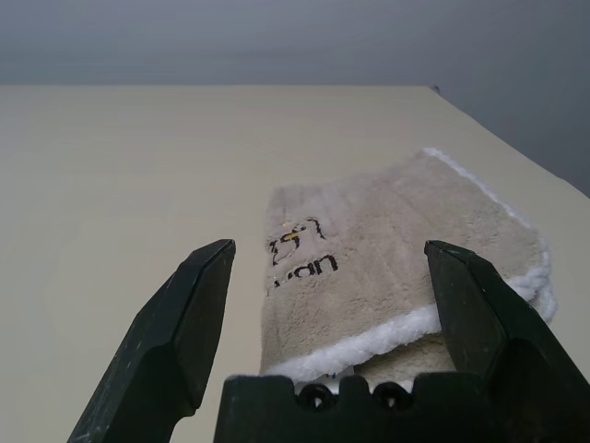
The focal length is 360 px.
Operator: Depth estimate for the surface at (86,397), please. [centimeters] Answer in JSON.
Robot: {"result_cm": 19.7}
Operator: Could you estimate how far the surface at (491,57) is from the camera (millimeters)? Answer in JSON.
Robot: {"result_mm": 868}
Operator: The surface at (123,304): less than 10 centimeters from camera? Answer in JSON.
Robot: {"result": false}
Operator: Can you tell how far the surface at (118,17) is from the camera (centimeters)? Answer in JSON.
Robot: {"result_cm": 79.1}
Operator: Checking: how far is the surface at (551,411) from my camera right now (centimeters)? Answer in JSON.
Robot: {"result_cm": 6.7}
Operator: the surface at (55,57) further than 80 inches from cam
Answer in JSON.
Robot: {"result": false}
